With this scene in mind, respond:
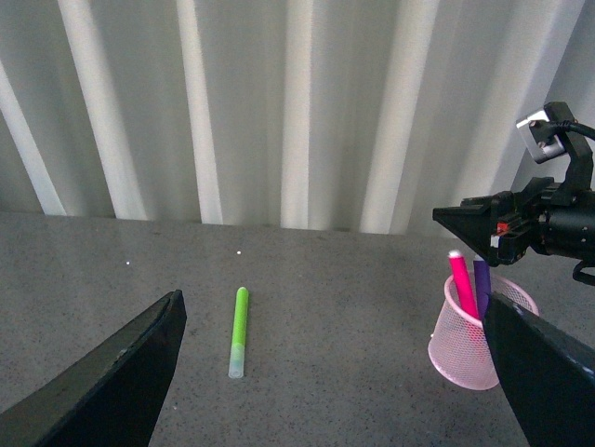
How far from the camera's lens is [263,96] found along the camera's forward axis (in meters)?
0.588

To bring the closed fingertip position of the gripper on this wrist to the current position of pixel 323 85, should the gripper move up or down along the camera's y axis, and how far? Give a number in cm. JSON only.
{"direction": "up", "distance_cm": 22.6}

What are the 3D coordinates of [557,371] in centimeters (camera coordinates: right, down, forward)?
(5.3, 2.9, 7.5)

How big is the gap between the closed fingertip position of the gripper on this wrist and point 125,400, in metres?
0.053

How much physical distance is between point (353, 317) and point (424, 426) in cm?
15.7

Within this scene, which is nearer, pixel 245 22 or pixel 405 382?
pixel 405 382

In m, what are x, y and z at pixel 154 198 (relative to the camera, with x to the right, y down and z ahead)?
(-0.259, -0.054, 0.672)

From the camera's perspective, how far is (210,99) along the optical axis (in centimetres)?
53.4

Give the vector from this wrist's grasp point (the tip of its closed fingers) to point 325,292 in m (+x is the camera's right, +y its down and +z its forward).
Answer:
(0.032, 0.069, 0.423)

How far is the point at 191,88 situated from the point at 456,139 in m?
0.428

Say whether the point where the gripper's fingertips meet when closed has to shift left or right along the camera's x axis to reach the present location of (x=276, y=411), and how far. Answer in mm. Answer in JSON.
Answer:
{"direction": "left", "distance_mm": 29}

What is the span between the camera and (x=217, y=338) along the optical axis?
44.3 centimetres

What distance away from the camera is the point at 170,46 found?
0.546 m

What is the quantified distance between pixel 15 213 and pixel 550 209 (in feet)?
2.690

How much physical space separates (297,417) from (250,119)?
1.445 ft

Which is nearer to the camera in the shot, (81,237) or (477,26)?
(477,26)

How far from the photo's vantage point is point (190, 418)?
1.165 feet

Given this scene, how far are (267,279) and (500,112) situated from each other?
428 millimetres

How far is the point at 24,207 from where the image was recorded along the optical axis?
695 mm

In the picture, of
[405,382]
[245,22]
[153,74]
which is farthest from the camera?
[153,74]

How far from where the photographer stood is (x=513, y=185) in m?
0.645

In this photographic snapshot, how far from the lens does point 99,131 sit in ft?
1.901

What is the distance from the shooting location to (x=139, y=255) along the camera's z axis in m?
0.582

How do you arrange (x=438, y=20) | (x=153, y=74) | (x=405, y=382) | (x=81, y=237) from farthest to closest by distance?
(x=81, y=237) > (x=153, y=74) > (x=438, y=20) > (x=405, y=382)

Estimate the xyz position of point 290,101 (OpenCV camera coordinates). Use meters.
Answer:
(-0.010, -0.190, 0.552)

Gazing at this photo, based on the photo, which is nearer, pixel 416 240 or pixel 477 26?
pixel 477 26

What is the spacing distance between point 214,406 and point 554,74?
2.008ft
